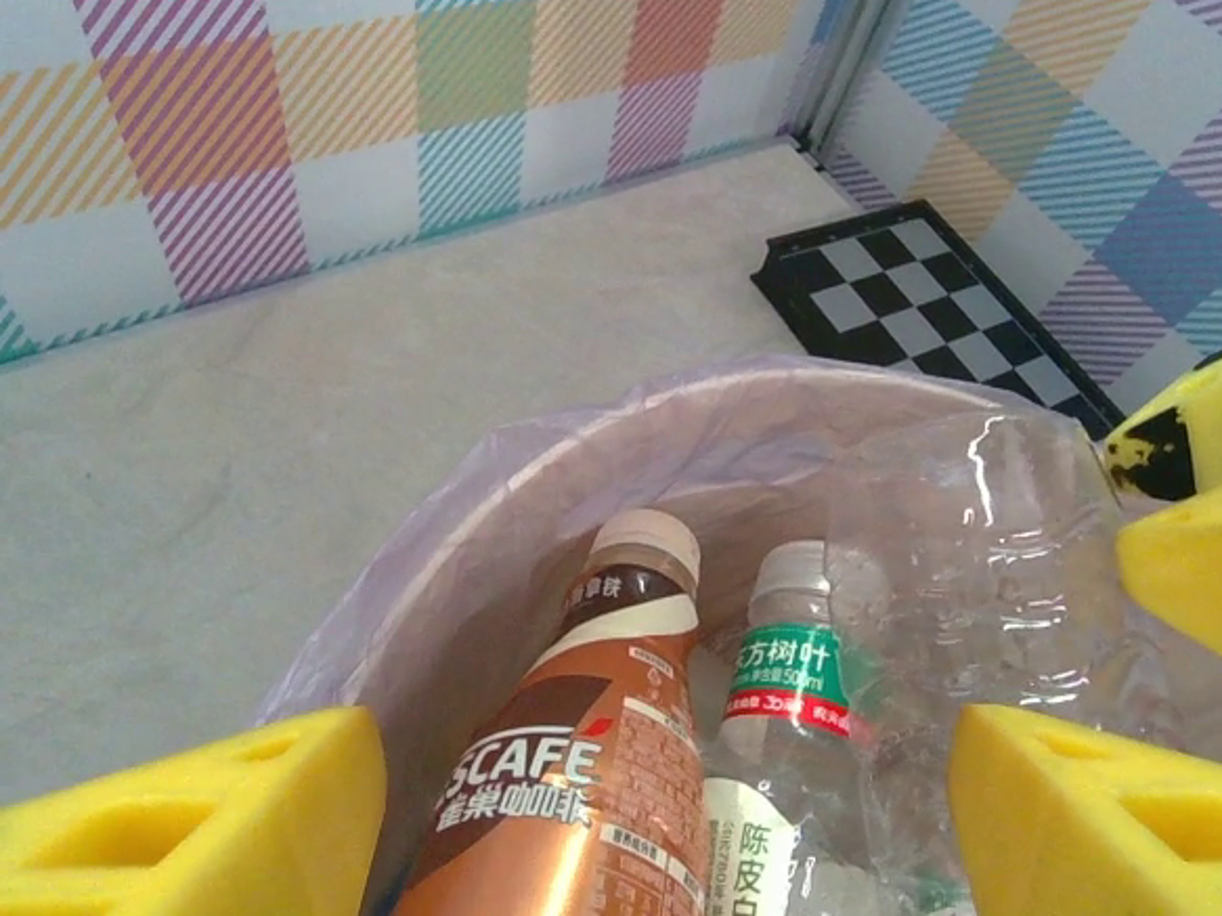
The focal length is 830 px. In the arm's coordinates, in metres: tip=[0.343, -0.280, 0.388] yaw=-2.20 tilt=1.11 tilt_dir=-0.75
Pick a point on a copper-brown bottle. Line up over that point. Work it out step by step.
Copper-brown bottle: at (577, 816)
Where the gripper would land: (575, 860)
Error right in the image ≈ 0.001 m
Error up in the image ≈ 0.008 m
Image right, in the arm's axes = (cos(yaw), sin(yaw)) = (cos(-2.20), sin(-2.20)) = (-0.589, -0.808)
Image up, in the arm's axes = (-sin(yaw), cos(yaw)) = (0.808, -0.589)
Move = error right × image right + error up × image up = 0.001 × (-0.589, -0.808) + 0.008 × (0.808, -0.589) = (0.006, -0.006) m
New position = tip + move = (0.343, -0.280) + (0.006, -0.006) = (0.349, -0.286) m
Distance to move = √(0.006² + (-0.006)²) = 0.008 m
Already lined up (within 0.02 m)? 0.008 < 0.02, so yes
